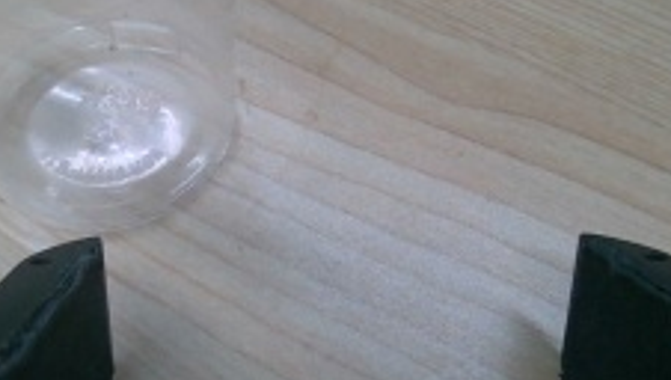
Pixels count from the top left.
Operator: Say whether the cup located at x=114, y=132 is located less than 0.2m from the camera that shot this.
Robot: yes
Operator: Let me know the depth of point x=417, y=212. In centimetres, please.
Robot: 12.0cm
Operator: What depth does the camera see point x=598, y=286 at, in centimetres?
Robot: 8.3cm
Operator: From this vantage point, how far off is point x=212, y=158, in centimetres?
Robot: 12.2cm
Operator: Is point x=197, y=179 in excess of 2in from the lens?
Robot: yes
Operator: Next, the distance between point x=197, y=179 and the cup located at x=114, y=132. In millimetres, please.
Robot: 19mm
